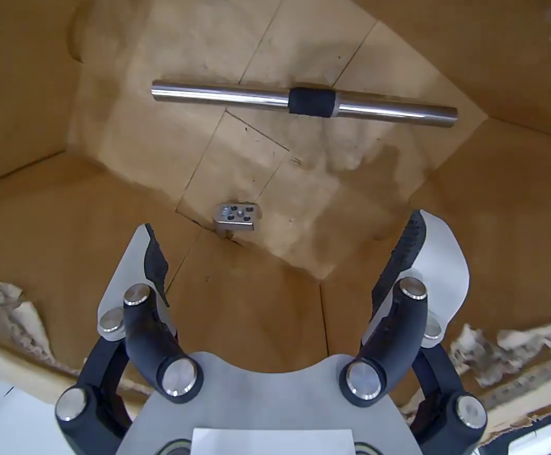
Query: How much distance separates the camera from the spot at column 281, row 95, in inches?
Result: 14.1 in
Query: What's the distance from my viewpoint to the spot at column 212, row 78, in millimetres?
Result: 370 mm
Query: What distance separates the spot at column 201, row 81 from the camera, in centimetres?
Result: 37.2 cm
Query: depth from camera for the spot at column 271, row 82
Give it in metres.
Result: 0.367 m
